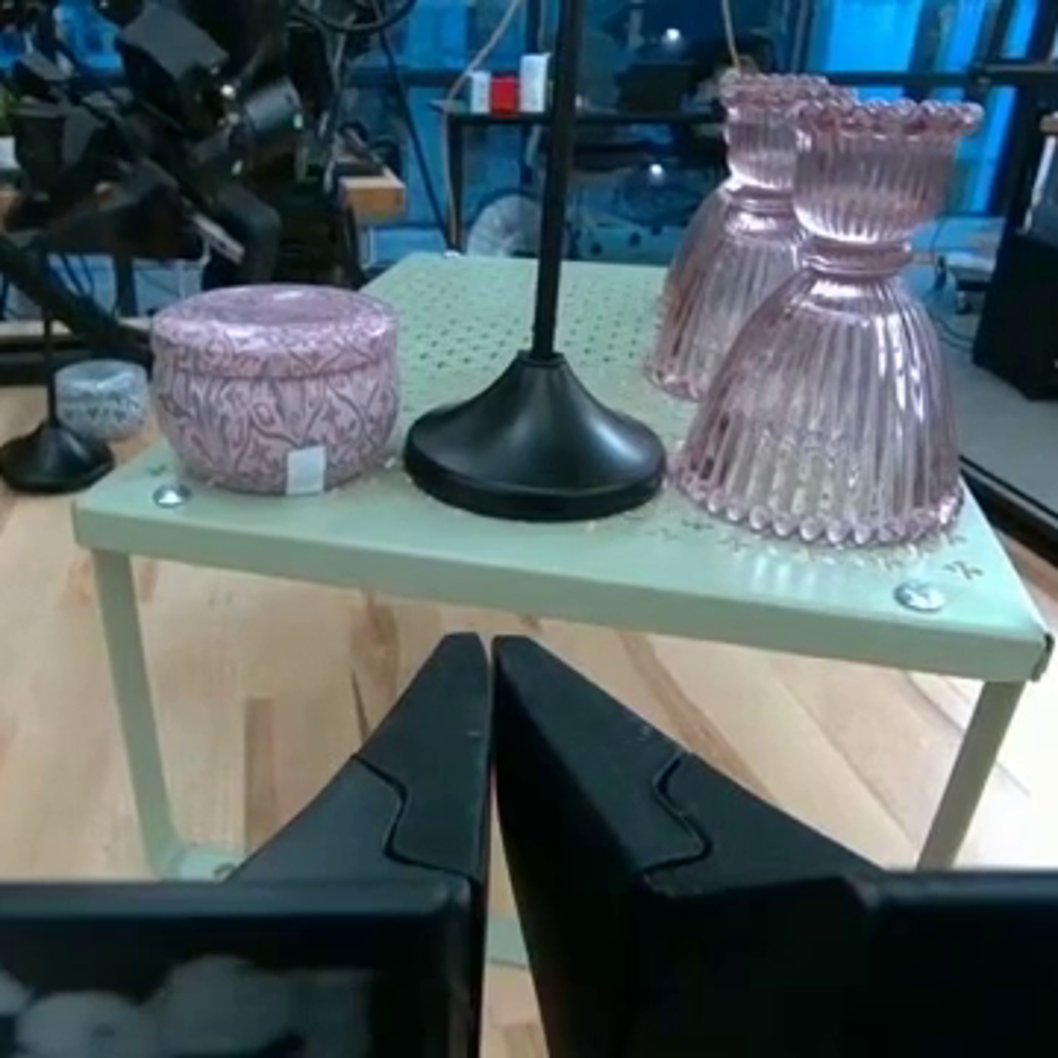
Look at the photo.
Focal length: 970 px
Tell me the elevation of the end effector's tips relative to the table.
~17.6 cm

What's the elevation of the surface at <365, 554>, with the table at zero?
~13.6 cm

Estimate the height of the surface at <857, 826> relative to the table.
~0.0 cm

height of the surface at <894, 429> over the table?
~16.2 cm

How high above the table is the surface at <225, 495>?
~13.9 cm

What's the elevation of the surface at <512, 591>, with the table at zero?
~13.3 cm

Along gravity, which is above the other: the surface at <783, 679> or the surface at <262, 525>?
the surface at <262, 525>

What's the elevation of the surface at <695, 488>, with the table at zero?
~14.1 cm

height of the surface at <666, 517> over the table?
~13.8 cm

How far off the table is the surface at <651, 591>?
~13.7 cm

